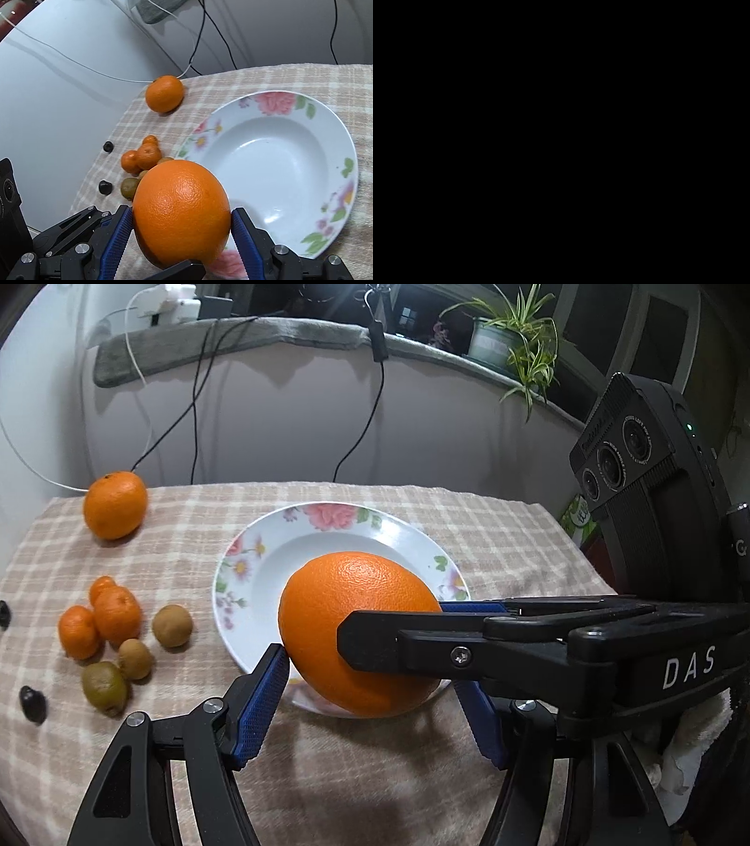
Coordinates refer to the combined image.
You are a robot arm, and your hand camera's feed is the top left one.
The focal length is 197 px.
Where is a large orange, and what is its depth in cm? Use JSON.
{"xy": [182, 211], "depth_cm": 10.0}
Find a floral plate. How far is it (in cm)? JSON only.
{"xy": [347, 138], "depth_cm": 10.8}
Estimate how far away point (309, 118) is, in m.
0.147
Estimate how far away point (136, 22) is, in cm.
45.8
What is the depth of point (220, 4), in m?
0.315
